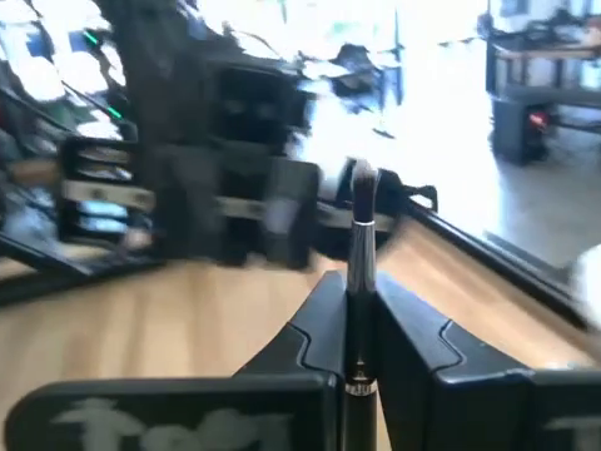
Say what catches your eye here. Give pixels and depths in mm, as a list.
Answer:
- slim makeup brush (362, 226): 95 mm
- metal ferrule (362, 256): 94 mm

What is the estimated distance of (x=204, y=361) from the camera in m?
0.416

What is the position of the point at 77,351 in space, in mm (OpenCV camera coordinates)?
(-246, 139, 464)

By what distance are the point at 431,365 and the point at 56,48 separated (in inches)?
150.07

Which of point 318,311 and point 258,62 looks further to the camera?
point 258,62

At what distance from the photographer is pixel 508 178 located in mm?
2933

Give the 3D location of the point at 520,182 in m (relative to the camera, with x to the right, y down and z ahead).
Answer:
(1.586, -0.312, 2.831)

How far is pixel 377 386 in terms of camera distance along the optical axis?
0.092 metres

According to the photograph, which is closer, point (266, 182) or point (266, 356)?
point (266, 356)

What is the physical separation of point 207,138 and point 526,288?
0.381m

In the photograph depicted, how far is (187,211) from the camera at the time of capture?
0.198 metres

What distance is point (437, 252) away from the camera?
538mm

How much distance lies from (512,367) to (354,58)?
14.949 feet

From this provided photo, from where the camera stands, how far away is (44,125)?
66.08 inches

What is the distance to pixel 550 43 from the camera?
122.79 inches

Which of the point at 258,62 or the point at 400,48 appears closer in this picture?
the point at 258,62

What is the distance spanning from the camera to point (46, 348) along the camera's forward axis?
0.476 metres

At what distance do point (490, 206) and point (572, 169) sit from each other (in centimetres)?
92.1
